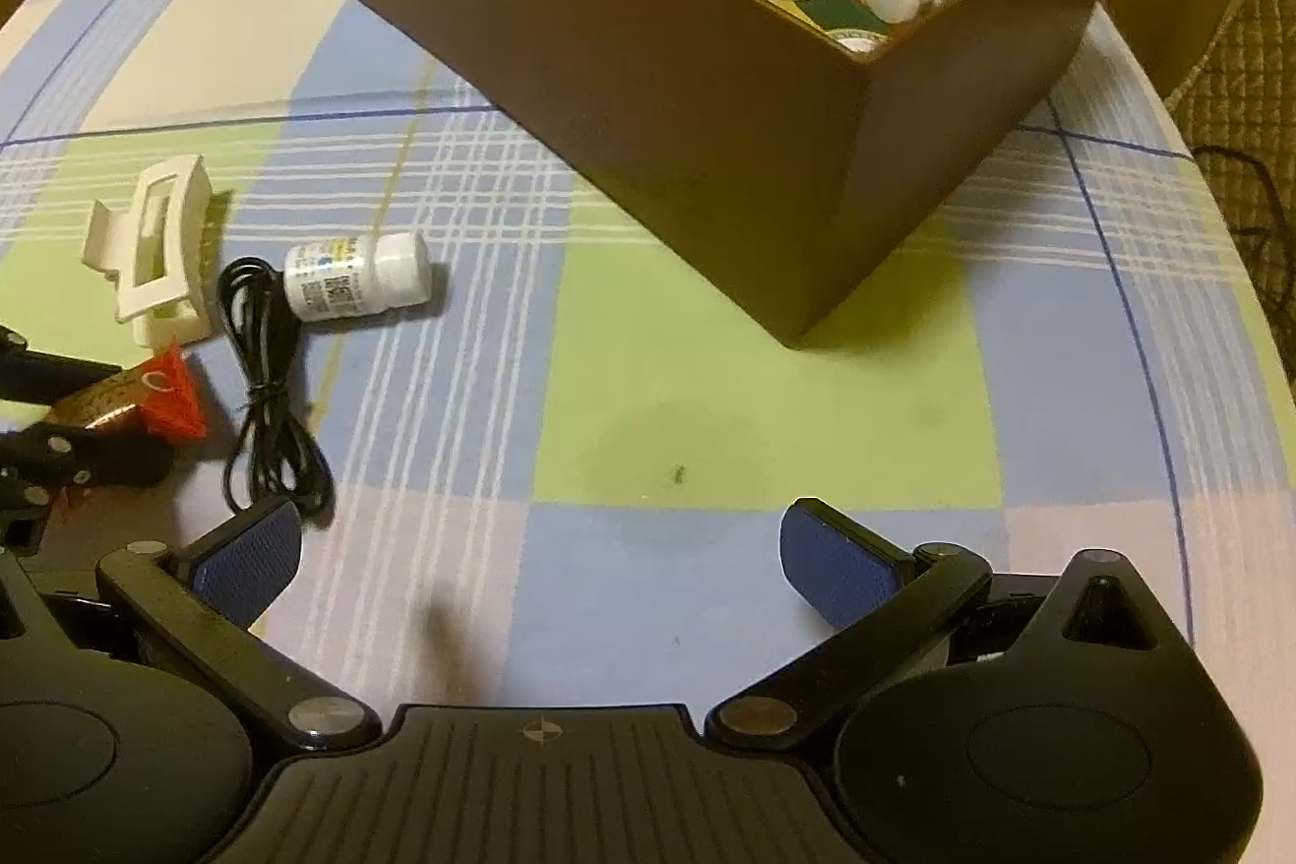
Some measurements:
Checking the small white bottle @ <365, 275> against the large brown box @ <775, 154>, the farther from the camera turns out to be the small white bottle.
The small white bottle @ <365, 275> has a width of 3cm.
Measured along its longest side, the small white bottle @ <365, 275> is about 5cm.
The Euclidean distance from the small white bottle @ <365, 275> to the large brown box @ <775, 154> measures 14cm.
